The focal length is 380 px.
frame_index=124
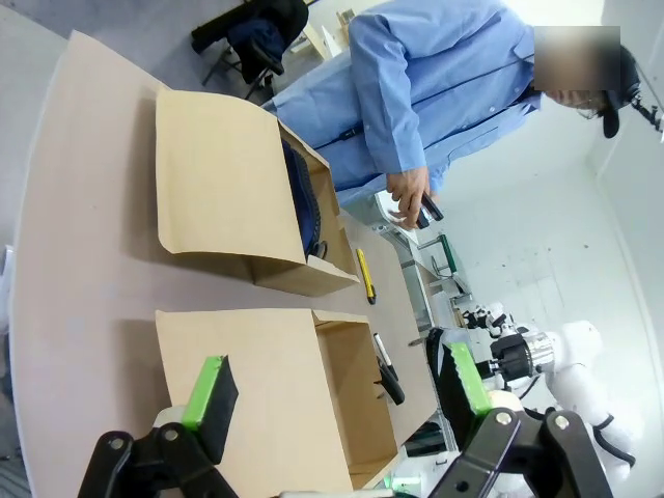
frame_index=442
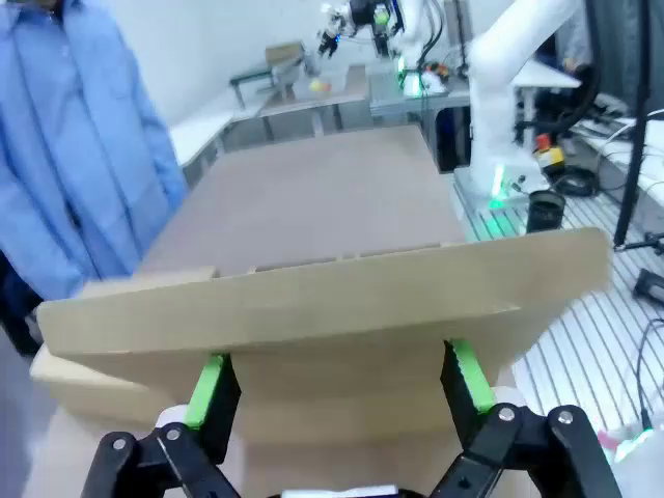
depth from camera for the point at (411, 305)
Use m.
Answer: 0.115
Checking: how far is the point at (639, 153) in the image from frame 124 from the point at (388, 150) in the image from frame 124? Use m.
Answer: 3.063
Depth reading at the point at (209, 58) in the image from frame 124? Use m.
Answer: 2.157
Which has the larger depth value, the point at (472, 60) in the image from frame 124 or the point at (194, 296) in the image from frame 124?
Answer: point at (472, 60) in the image from frame 124
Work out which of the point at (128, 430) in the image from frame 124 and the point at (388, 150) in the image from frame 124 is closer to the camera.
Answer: point at (128, 430) in the image from frame 124
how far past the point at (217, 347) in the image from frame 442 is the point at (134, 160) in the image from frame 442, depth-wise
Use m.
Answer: 0.596
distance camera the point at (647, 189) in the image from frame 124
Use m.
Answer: 2.335
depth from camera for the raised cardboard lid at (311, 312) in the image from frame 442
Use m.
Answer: 0.119
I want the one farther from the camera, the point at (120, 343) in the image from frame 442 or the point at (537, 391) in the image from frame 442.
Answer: point at (537, 391) in the image from frame 442
